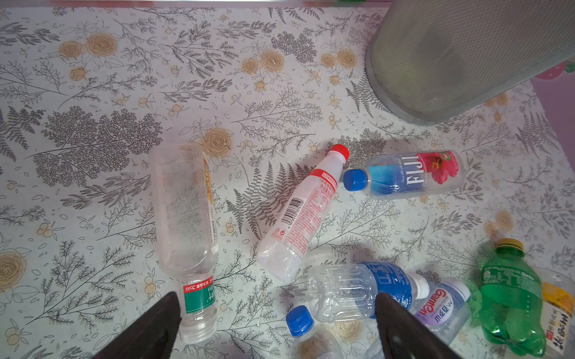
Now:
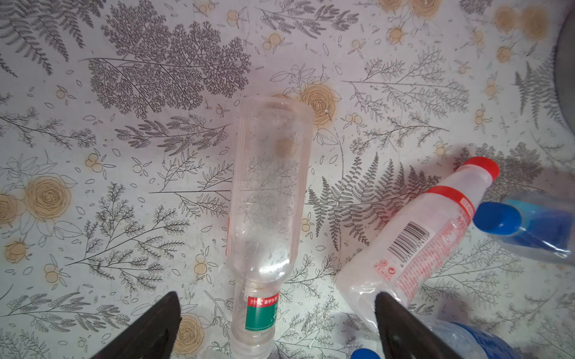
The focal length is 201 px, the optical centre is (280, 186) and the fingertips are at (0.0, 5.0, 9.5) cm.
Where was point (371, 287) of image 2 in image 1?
[271, 249]
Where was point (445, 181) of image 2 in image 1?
[316, 166]
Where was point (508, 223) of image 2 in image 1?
[358, 179]
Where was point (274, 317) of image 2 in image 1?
[210, 299]
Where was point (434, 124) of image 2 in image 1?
[304, 132]
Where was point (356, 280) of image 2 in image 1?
[263, 249]
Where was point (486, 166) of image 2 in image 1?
[338, 149]
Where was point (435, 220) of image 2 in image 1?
[307, 191]
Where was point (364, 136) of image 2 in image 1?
[257, 153]
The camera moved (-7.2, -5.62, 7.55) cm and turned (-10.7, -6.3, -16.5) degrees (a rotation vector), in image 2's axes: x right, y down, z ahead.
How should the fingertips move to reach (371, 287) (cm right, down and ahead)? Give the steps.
Match in image 1: (271, 249)
Lens distortion: small
With the camera's turn undone = (271, 249) rotated by (10.7, 6.3, 16.5) degrees = (281, 208)
Parallax in x = 281 − 371 = -90 px
Pixels from centre = 281 − 280 = 1 px
Depth = (focal length × move right − pixels from centre × move ahead) / parallax = (201 × (-7.2) − 1 × 7.55) / (-90) = (-1447.2 − 7.55) / (-90) = -1454.75 / (-90) = 16.2 cm
Right of the camera ≈ 7.3 cm
Down from the camera ≈ 7.7 cm
Offset = (right, down, depth) − fingertips = (7.3, 7.7, 16.2) − (0.0, 5.0, 9.5) = (7.3, 2.7, 6.7) cm
Between the fingers? no
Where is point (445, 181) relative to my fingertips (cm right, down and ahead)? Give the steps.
Match in image 1: (316, 166)
Lens distortion: small
With the camera's turn undone = (316, 166) rotated by (10.7, 6.3, 16.5) degrees = (351, 142)
Parallax in x = 351 − 445 = -94 px
Pixels from centre = 351 − 280 = 71 px
Depth = (focal length × move right − pixels from centre × move ahead) / parallax = (201 × (-7.2) − 71 × 7.55) / (-94) = (-1447.2 − 536.05) / (-94) = -1983.25 / (-94) = 21.1 cm
Right of the camera = (x − centre x) × depth / focal length = (445 − 280) × 21.1 / 201 = 17.3 cm
Down from the camera = (y − centre y) × depth / focal length = (181 − 186) × 21.1 / 201 = -0.5 cm
Offset = (right, down, depth) − fingertips = (17.3, -0.5, 21.1) − (0.0, 5.0, 9.5) = (17.3, -5.5, 11.6) cm
Between the fingers? no
